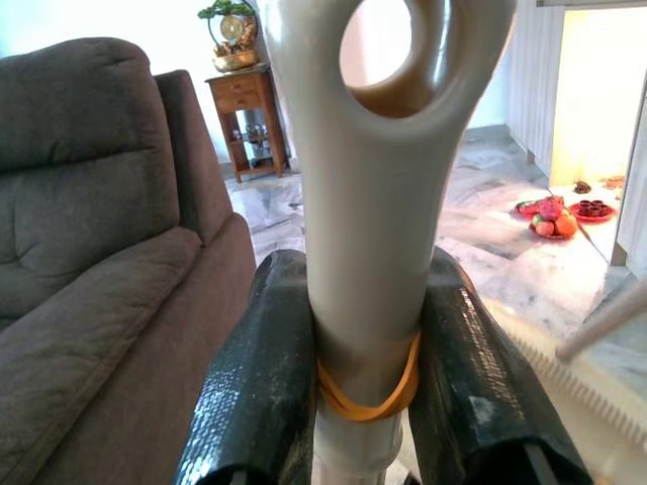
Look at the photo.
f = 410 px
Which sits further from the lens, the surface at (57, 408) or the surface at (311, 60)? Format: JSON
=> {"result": "surface at (57, 408)"}
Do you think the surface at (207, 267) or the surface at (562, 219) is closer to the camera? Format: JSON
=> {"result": "surface at (207, 267)"}
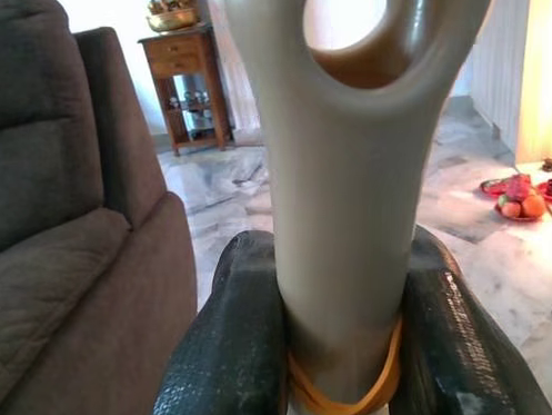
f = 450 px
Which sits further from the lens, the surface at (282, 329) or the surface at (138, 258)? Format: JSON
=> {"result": "surface at (138, 258)"}
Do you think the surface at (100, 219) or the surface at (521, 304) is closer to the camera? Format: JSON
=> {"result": "surface at (100, 219)"}
